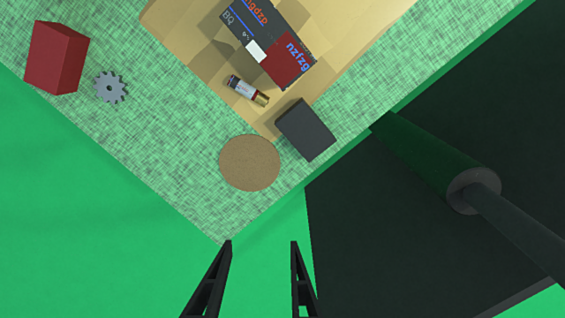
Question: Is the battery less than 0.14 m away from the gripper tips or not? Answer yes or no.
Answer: No.

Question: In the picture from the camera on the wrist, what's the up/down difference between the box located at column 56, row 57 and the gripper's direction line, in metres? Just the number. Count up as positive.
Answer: 0.091

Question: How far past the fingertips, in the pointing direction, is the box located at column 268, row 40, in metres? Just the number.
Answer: 0.262

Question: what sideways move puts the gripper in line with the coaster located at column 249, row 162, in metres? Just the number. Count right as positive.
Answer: -0.045

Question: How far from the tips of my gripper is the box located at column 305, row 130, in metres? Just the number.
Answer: 0.302

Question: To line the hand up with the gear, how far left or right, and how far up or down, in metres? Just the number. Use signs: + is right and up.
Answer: [-0.243, 0.051]

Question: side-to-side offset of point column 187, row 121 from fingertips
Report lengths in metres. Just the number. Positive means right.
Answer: -0.142

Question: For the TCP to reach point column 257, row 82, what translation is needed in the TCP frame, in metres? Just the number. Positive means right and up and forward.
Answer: [-0.028, 0.054, 0.329]

